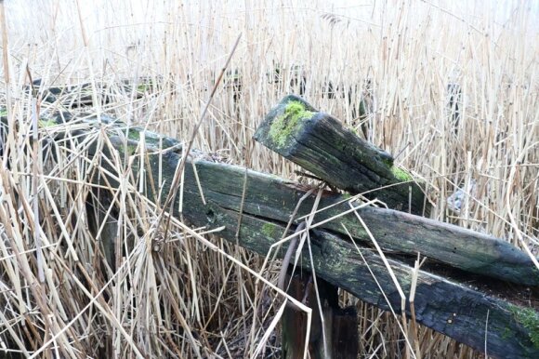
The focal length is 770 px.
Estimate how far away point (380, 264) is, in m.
2.350
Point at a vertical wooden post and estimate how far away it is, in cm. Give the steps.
Pixel: (329, 320)
Opposite edges: (295, 273), (335, 358)
Span in the image = √((335 - 295)² + (358 - 273)²) = 94 px
Physical span ≈ 31.9 cm
Depth = focal length · physical span / span in the image = 770 · 31.9 / 94 = 261.3 cm
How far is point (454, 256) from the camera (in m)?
2.211
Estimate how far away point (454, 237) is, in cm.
220.3
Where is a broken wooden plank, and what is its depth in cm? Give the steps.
Pixel: (338, 156)
Opposite edges: (268, 115), (429, 206)
Span in the image = √((429 - 268)² + (206 - 115)²) = 185 px
Physical span ≈ 58.3 cm
Depth = focal length · physical span / span in the image = 770 · 58.3 / 185 = 242.7 cm
